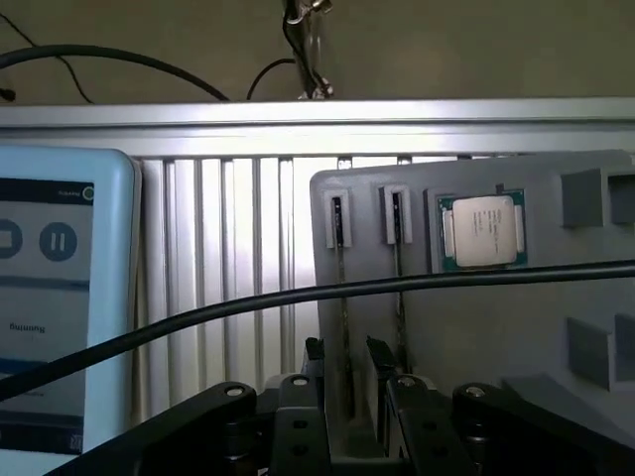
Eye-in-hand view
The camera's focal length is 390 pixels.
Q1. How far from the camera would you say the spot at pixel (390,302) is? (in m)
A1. 0.255 metres

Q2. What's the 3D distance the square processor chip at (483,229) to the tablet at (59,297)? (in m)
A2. 0.260 metres

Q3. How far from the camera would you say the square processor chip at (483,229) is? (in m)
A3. 0.238 metres

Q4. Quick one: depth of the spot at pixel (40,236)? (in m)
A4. 0.232 metres

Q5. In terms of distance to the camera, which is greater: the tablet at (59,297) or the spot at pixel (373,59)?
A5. the spot at pixel (373,59)

